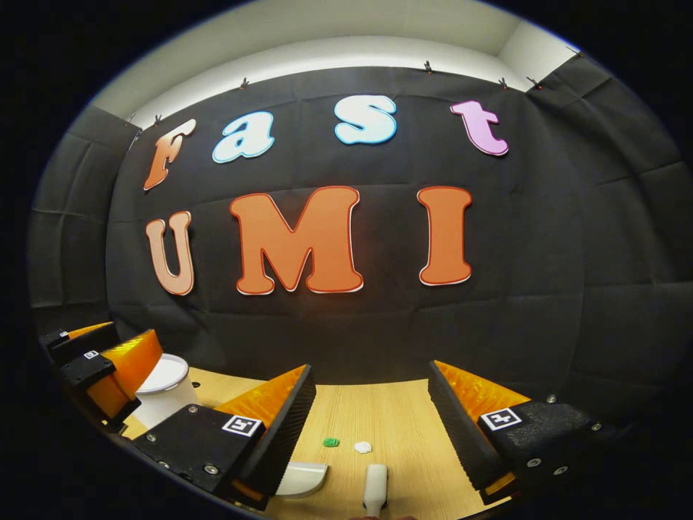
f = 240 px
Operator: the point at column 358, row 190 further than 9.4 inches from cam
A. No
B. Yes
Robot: B
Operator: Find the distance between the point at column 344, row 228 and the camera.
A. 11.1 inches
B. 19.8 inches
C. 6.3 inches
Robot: B
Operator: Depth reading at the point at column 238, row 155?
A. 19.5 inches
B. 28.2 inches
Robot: A
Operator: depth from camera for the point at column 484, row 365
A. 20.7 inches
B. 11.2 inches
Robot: A
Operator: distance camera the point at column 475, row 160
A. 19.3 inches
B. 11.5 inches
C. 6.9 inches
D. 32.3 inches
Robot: A
